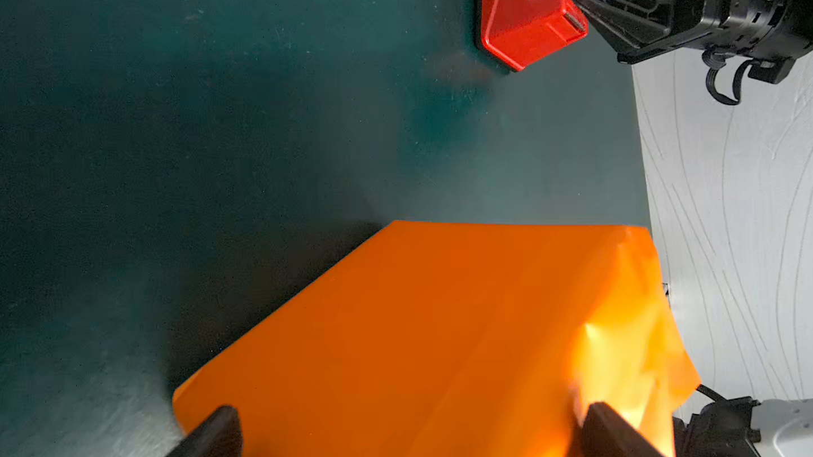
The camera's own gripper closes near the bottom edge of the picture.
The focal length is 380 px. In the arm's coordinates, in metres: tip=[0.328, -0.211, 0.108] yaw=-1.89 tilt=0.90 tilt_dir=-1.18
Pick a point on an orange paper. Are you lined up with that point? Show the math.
Orange paper: at (401, 358)
Where the gripper would land if lowered vertically: (410, 433)
Gap right in the picture ~ 0.012 m (as if seen from straight overhead; perspective puts the point's pixel left of the landing spot)
Gap up in the picture ~ 0.011 m
Picture right, in the arm's axes = (cos(yaw), sin(yaw)) = (cos(-1.89), sin(-1.89)) = (-0.314, -0.949)
Picture up, in the arm's axes = (-sin(yaw), cos(yaw)) = (0.949, -0.314)
Move = gap right * picture right + gap up * picture up = 0.012 * (-0.314, -0.949) + 0.011 * (0.949, -0.314) = (0.007, -0.015) m
New position = tip + move = (0.328, -0.211) + (0.007, -0.015) = (0.335, -0.226) m
Length of the move = sqrt(0.007**2 + (-0.015)**2) = 0.017 m
Lined up (within 0.02 m)? 0.017 < 0.02, so yes
